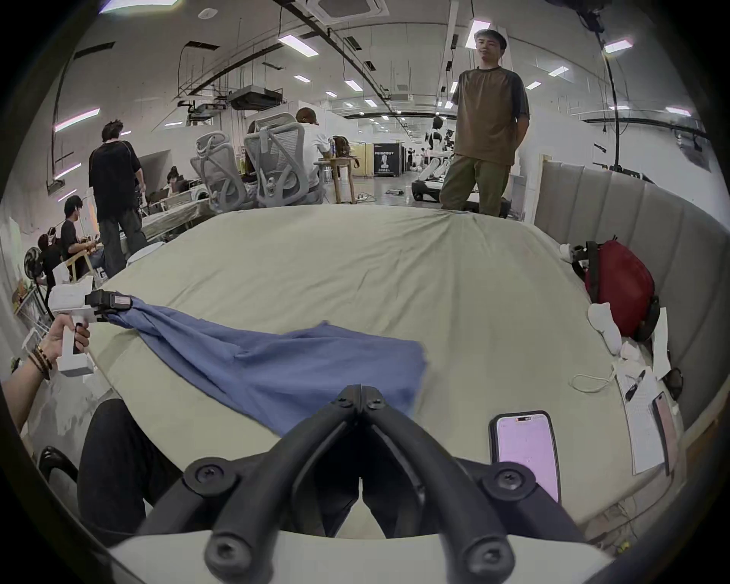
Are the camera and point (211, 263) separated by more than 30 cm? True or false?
true
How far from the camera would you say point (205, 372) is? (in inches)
approx. 8.4 in
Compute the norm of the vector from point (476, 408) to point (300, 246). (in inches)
approx. 22.5 in
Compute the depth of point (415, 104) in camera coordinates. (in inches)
approx. 209.1 in
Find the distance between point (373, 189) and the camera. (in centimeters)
approx. 460.8 cm
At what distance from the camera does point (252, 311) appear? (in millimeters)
approx. 359 mm
